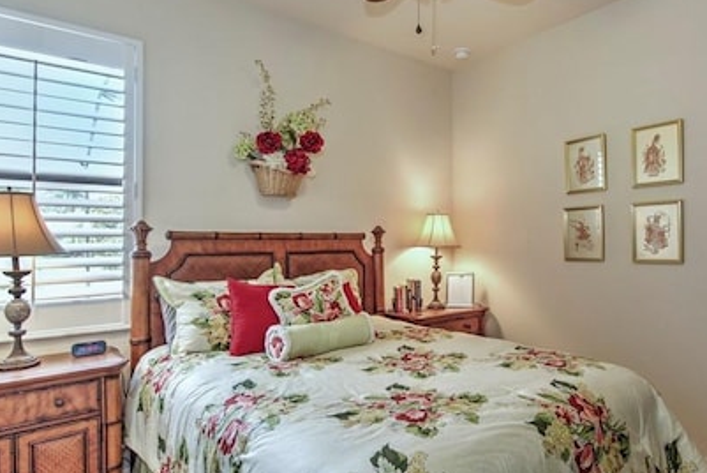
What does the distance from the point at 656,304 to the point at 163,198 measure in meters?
2.88

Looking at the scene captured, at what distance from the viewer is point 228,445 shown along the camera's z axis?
156cm

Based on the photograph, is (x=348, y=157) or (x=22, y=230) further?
(x=348, y=157)

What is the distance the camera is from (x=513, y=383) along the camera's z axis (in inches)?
66.4

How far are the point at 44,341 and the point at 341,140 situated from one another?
6.79 feet

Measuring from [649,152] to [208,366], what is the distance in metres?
2.61

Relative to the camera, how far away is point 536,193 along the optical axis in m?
3.41

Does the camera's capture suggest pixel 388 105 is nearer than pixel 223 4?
No

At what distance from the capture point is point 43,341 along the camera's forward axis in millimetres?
2581

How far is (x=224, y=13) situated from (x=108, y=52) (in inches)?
28.3

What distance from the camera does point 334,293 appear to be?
263cm

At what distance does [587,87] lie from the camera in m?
3.07

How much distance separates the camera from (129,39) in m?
2.83

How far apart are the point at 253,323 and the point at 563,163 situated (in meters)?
2.25

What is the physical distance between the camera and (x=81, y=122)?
271 centimetres

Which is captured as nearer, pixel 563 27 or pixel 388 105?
pixel 563 27

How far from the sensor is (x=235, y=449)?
1527 millimetres

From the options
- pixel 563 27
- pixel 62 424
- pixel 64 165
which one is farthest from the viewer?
pixel 563 27

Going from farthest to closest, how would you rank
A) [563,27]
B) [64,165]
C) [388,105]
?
[388,105] > [563,27] > [64,165]

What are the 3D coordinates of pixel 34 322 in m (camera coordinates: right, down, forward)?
(-1.49, 0.41, 2.57)

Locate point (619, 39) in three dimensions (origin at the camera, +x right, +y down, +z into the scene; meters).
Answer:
(1.64, -1.21, 2.88)

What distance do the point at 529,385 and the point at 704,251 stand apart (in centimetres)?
160

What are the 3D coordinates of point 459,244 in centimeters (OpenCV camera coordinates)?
(90, 7, 406)
